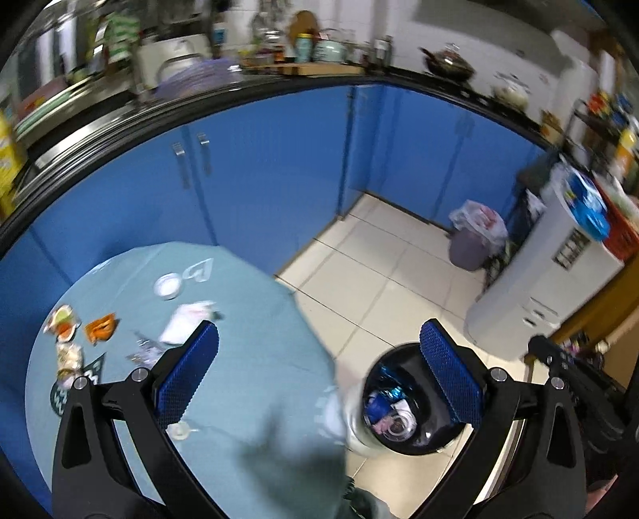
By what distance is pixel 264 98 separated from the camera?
526 mm

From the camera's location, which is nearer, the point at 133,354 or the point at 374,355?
the point at 133,354

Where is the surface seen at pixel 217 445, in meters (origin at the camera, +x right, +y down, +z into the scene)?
(-0.104, 0.192, 0.182)

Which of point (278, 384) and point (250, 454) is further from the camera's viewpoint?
point (278, 384)

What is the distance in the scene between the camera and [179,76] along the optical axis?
432 millimetres

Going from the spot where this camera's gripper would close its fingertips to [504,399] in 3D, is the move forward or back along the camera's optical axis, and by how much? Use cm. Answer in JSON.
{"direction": "back", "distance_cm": 8.1}

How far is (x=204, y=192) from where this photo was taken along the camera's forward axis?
53.0cm

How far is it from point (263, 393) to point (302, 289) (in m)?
0.809

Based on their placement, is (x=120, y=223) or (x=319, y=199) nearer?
(x=120, y=223)

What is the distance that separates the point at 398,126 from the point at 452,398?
1.354 m

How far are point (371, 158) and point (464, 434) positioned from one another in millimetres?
1452

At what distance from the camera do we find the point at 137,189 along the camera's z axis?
373 millimetres

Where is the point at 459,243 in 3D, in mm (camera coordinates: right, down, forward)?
(723, -72, 1120)

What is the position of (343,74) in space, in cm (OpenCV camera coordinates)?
(9.3, -68.8, 74.1)

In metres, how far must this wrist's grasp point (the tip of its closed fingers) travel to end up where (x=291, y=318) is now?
0.173

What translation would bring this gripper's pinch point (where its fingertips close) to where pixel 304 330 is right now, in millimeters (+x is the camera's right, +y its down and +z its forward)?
(-16, 52, 155)

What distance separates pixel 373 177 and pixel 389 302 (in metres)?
0.803

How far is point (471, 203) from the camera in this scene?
3.552 feet

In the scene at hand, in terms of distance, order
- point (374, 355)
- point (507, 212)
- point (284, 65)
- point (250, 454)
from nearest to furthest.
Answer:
point (250, 454) → point (284, 65) → point (374, 355) → point (507, 212)

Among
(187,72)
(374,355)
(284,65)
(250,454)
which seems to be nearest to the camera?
(250,454)

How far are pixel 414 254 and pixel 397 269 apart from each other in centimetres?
16.2

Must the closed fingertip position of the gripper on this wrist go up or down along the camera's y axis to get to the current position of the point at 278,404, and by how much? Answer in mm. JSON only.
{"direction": "down", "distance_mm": 118}

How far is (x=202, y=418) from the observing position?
200 mm

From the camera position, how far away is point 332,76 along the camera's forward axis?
69.2 centimetres

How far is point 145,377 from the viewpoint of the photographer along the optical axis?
2.38 inches

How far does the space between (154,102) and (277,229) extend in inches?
25.48

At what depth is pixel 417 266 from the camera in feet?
3.832
